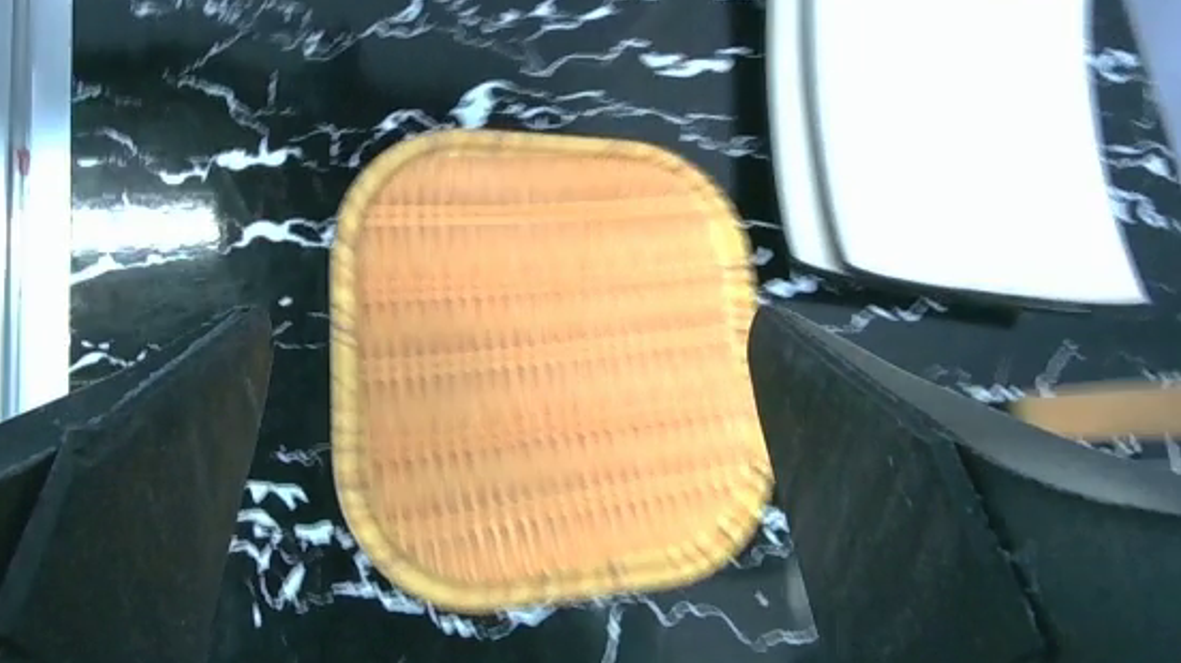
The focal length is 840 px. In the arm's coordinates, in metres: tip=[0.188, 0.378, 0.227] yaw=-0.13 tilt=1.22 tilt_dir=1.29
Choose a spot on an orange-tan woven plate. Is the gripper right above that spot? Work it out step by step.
Orange-tan woven plate: at (548, 439)
Going straight down, the gripper lands at: (332, 419)
Error right in the picture ≈ 0.097 m
Error up in the picture ≈ -0.006 m
Picture right, in the arm's axes = (cos(yaw), sin(yaw)) = (cos(-0.13), sin(-0.13)) = (0.992, -0.130)
Picture up, in the arm's axes = (-sin(yaw), cos(yaw)) = (0.130, 0.992)
Move = error right · picture right + error up · picture up = 0.097 · (0.992, -0.130) + (-0.006) · (0.130, 0.992) = (0.095, -0.019) m
Goal = tip + move = (0.188, 0.378) + (0.095, -0.019) = (0.283, 0.359) m
Distance to move = √(0.095² + (-0.019)²) = 0.097 m
Lined up (within 0.02 m)? 0.097 ≥ 0.02, so no
